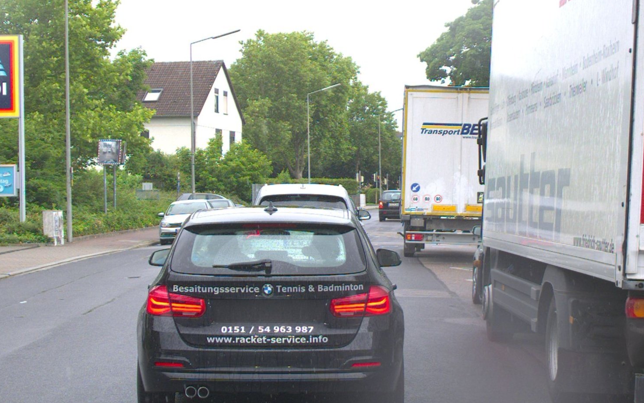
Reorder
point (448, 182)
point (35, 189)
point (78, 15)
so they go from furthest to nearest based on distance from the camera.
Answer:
point (78, 15)
point (35, 189)
point (448, 182)

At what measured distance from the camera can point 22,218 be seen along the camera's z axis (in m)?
47.3

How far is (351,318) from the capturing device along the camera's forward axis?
30.0 feet

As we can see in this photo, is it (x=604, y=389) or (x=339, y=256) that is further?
(x=604, y=389)

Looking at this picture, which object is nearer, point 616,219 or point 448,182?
point 616,219

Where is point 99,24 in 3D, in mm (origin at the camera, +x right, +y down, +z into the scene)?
(-8183, -6453, 54815)

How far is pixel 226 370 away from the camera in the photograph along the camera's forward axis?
899cm

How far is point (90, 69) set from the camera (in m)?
57.8

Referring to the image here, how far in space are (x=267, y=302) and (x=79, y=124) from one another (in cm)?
4990

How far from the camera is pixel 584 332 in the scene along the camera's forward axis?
10359 millimetres

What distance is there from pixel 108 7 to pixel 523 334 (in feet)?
140

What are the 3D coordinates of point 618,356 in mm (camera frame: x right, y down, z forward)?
(2058, 1067, 10379)

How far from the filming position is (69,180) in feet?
168

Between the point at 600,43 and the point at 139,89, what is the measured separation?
5615 cm

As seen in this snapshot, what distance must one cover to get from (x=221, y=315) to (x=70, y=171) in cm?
4465

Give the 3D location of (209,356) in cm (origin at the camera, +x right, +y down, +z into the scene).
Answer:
(-69, 94, 912)

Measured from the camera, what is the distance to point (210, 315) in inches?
359

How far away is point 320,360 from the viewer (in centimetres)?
904

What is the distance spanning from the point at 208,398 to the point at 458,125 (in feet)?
77.8

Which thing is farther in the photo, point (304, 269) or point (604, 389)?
point (604, 389)

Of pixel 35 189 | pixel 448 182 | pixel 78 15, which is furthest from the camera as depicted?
pixel 78 15

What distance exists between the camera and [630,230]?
8.24 m

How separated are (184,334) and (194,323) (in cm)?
9
